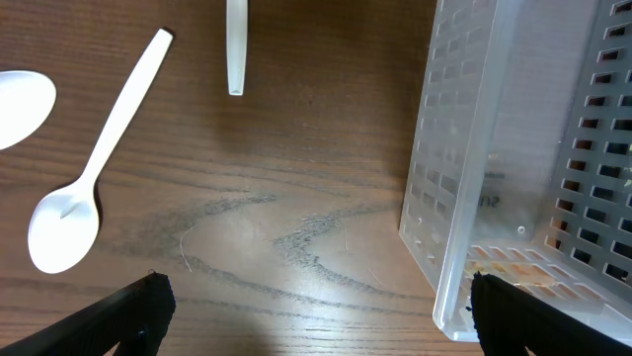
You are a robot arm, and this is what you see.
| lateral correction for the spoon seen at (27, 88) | left |
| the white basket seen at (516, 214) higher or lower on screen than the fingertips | higher |
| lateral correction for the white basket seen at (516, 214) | right |
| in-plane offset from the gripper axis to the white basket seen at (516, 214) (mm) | right by 140 and down by 49 |
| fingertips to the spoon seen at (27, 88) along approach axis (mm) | 110 |
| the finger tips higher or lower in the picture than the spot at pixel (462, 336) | higher |
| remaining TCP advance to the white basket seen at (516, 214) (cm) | 12.0 |
